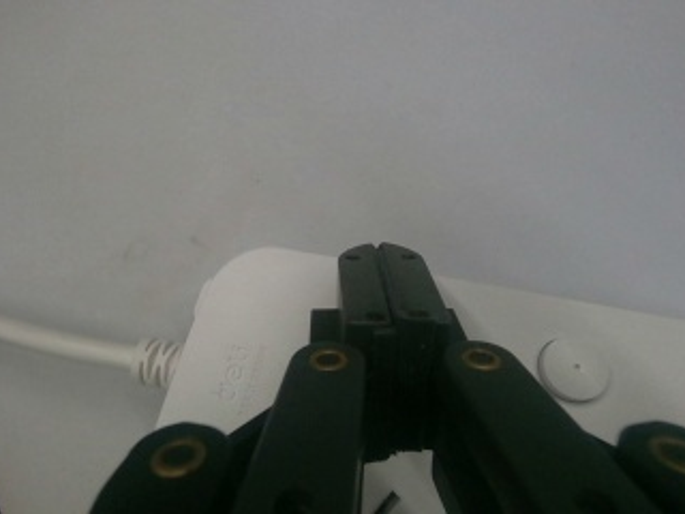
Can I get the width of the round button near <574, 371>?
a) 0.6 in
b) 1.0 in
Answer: a)
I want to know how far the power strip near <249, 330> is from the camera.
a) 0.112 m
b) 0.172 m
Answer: a)
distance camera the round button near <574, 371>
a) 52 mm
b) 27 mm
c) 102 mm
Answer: c)
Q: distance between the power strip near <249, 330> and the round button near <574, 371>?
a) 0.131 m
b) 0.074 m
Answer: b)
